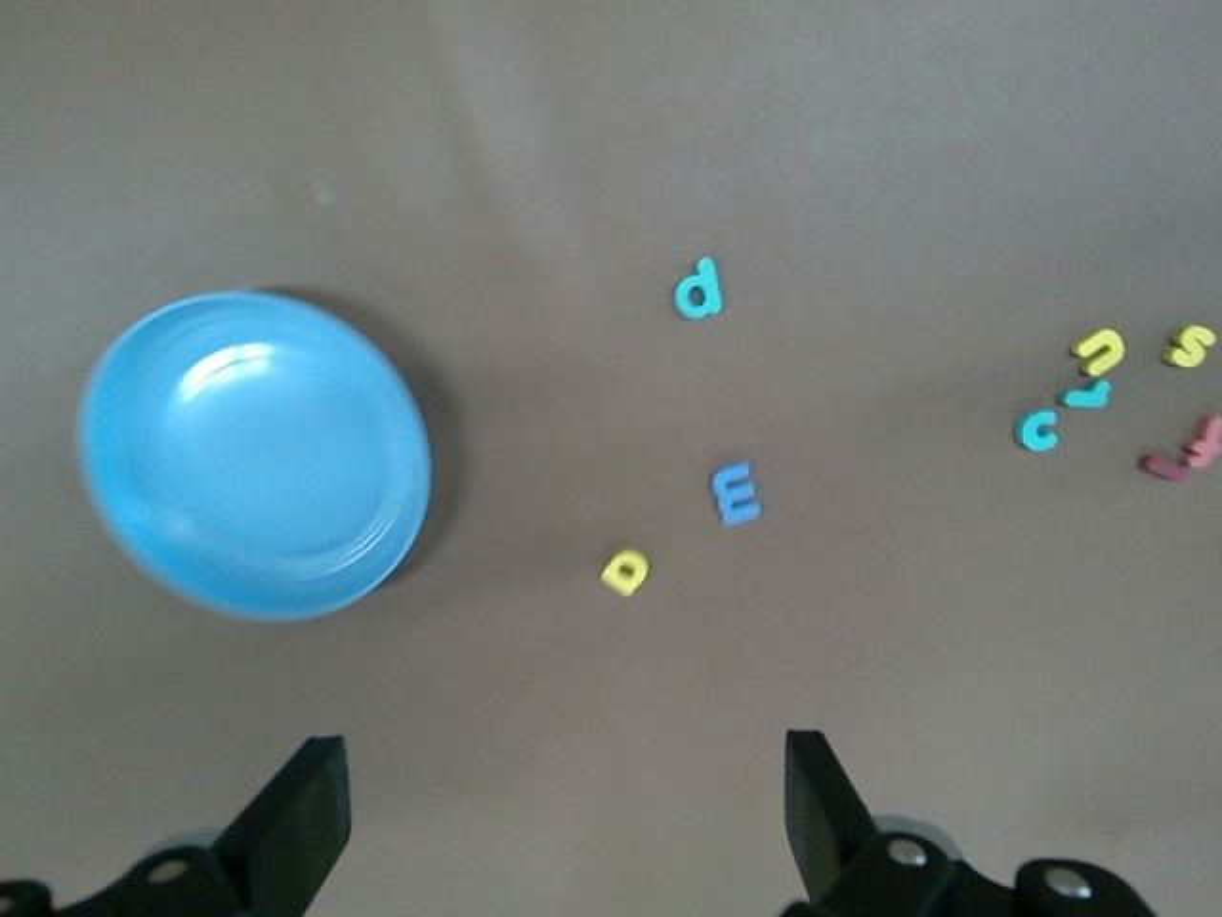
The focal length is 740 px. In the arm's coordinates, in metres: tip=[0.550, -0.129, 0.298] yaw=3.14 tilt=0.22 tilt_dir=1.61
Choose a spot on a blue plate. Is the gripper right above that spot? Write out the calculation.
Blue plate: pixel (260, 449)
Where the gripper would land: (593, 417)
Offset right in the image ≈ -0.203 m
Offset up in the image ≈ -0.014 m
Image right, in the arm's axes = (cos(yaw), sin(yaw)) = (cos(3.14), sin(3.14)) = (-1.000, 0.002)
Image up, in the arm's axes = (-sin(yaw), cos(yaw)) = (-0.002, -1.000)
Move = offset right · image right + offset up · image up = -0.203 · (-1.000, 0.002) + (-0.014) · (-0.002, -1.000) = (0.203, 0.014) m
Goal = tip + move = (0.550, -0.129) + (0.203, 0.014) = (0.753, -0.115) m
Length of the move = √(0.203² + 0.014²) = 0.203 m
Lined up (within 0.02 m)? 0.203 ≥ 0.02, so no
